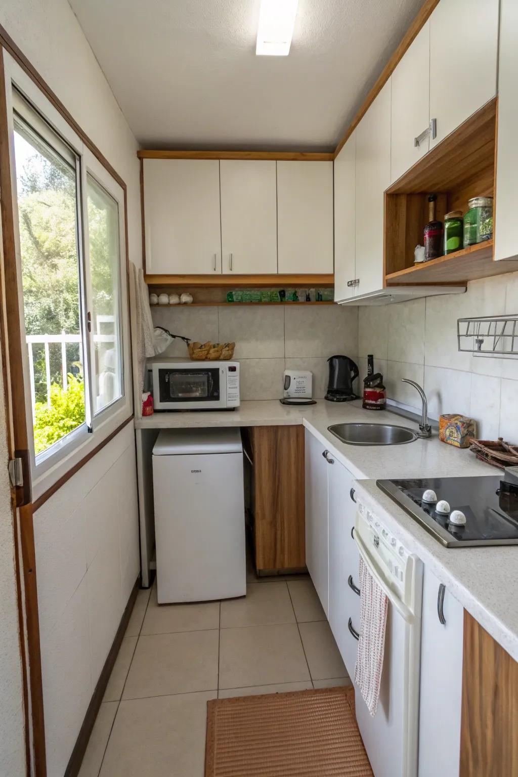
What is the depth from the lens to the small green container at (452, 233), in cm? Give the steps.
Edge pixels: (453, 211), (453, 252)
True size across the view ≈ 12.9 cm
Size in pixels = 252 − 211 = 41 px
Focal length ≈ 440 px
Distance from the camera = focal length × true size ÷ size in pixels = 440 × 12.9 ÷ 41 = 138.4 cm
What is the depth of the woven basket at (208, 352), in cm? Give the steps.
Edge pixels: (188, 351), (234, 352)
True size across the view ≈ 27.2 cm
Size in pixels = √((234 − 188)² + (352 − 351)²) = 46 px
Distance from the camera = focal length × true size ÷ size in pixels = 440 × 27.2 ÷ 46 = 260.2 cm
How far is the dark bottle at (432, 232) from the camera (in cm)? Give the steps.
Edge pixels: (433, 194), (432, 259)
True size across the view ≈ 22.4 cm
Size in pixels = √((433 − 432)² + (259 − 194)²) = 65 px
Distance from the camera = focal length × true size ÷ size in pixels = 440 × 22.4 ÷ 65 = 151.6 cm
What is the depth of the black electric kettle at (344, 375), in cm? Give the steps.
Edge pixels: (341, 355), (341, 402)
True size across the view ≈ 30.1 cm
Size in pixels = 402 − 355 = 47 px
Distance from the camera = focal length × true size ÷ size in pixels = 440 × 30.1 ÷ 47 = 281.8 cm
